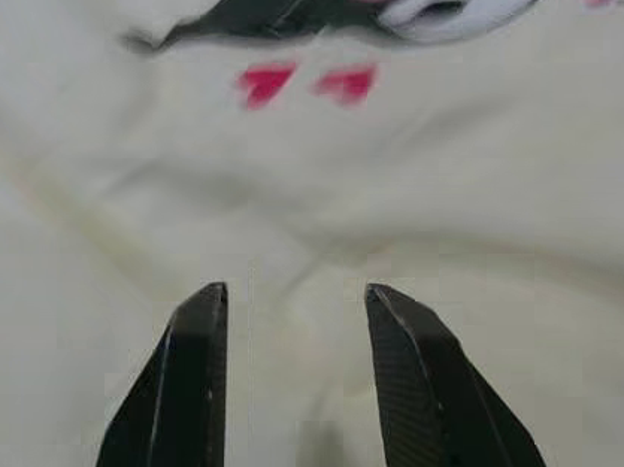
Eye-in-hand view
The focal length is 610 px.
I'd like the distance from the camera to the spot at column 439, row 209.
A: 0.275 m
B: 0.386 m
C: 0.544 m
D: 0.195 m
=> D
Based on this photo, what's the distance between the spot at column 553, row 118 and the spot at column 615, row 436?
A: 0.291 m
B: 0.111 m
C: 0.180 m
D: 0.068 m
=> B
what depth is the spot at column 345, row 424 at
A: 0.153 m
B: 0.312 m
=> A
Please verify whether the lens is less than 0.4 m from the spot at column 553, row 118.
A: Yes
B: No
=> A
Can you tell how far the spot at column 439, row 163 is from the camera?
A: 0.208 m
B: 0.324 m
C: 0.789 m
D: 0.506 m
=> A
How much deeper does the spot at column 329, row 52 sit in the image than the spot at column 615, row 436?
A: 0.170 m
B: 0.104 m
=> B
